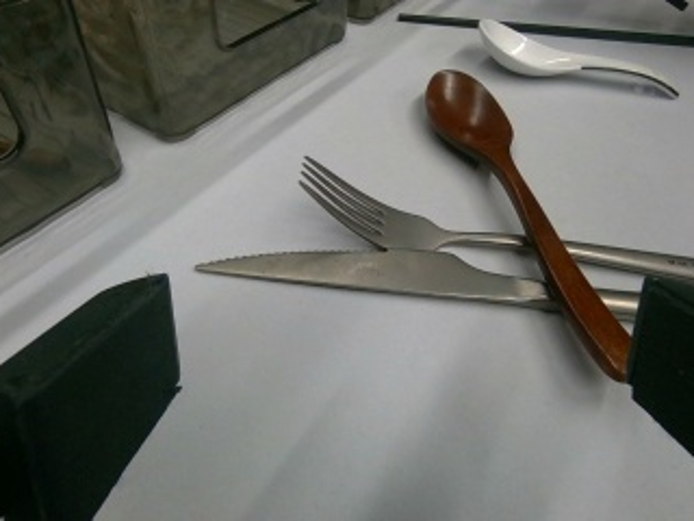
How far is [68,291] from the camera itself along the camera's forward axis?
0.165 m

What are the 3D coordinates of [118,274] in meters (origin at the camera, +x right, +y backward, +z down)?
(-0.082, -0.171, 0.005)

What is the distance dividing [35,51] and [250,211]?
8.7 centimetres

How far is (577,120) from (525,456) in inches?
7.86

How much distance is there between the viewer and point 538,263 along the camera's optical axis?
17.3 centimetres

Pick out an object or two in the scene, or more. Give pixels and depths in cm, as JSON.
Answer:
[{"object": "fork handle", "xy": [658, 261], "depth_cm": 19.0}]

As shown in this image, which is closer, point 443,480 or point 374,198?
point 443,480

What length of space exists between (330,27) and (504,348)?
21.4 centimetres

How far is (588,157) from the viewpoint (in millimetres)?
239

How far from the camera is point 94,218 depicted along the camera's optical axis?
7.36 inches

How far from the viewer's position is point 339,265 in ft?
0.583

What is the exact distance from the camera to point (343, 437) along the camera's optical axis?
140mm

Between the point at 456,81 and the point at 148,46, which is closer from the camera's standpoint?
the point at 148,46

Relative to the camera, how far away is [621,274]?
0.188 m

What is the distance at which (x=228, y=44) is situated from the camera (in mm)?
215

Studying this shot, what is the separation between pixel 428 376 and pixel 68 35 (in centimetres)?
16.4

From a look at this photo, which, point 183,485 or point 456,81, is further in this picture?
point 456,81

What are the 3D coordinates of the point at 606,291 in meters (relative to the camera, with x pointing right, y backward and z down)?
(0.099, -0.177, 0.012)
